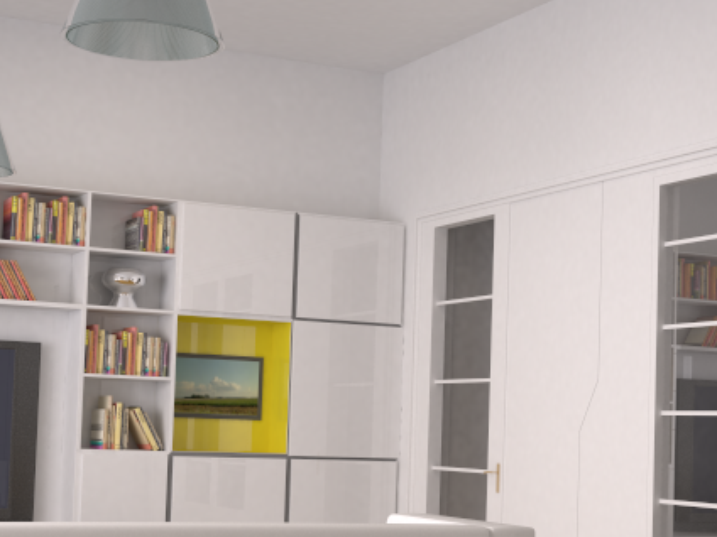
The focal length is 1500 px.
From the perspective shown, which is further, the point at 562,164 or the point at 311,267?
the point at 311,267

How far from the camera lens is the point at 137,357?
8.64 meters

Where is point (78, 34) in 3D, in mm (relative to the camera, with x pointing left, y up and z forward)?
(808, 675, 4371)

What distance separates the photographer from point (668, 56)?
23.4 ft

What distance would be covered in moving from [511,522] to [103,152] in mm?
3258

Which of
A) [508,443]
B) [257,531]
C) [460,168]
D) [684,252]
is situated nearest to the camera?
[257,531]

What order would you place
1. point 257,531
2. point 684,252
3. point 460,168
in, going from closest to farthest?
point 257,531 < point 684,252 < point 460,168

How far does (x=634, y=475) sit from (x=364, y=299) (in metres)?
2.61

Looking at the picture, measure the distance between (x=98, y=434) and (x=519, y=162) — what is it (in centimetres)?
283

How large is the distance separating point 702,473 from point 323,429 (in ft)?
9.55

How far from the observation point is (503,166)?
8.40 meters

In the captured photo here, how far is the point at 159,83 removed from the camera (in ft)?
30.1

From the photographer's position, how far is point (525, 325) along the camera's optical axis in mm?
8062

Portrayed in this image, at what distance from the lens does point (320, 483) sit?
29.5 feet

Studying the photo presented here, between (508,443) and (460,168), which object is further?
(460,168)

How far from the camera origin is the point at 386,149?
31.9 ft

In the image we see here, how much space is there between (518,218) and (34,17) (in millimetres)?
3044

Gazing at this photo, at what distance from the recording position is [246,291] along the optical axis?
29.1 feet

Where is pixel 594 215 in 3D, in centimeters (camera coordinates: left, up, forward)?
(-119, 27, 756)

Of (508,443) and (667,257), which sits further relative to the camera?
(508,443)

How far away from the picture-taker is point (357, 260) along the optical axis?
30.2 ft

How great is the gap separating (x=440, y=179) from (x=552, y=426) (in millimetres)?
1942

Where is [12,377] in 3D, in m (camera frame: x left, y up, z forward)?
(1.95, -0.62, 8.45)
